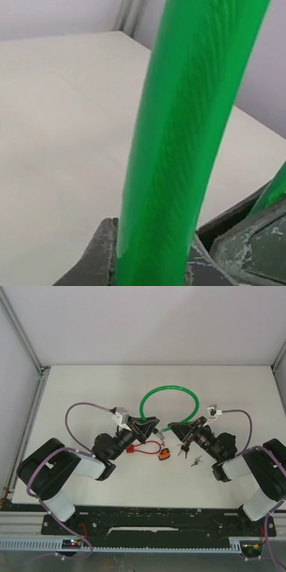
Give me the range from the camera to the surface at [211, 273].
I'd estimate 4.0 in.

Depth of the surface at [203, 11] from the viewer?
2.6 in, roughly.

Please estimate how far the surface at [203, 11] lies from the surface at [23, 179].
Somewhere around 16.4 in.

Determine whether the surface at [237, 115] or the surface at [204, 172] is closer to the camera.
Going with the surface at [204, 172].

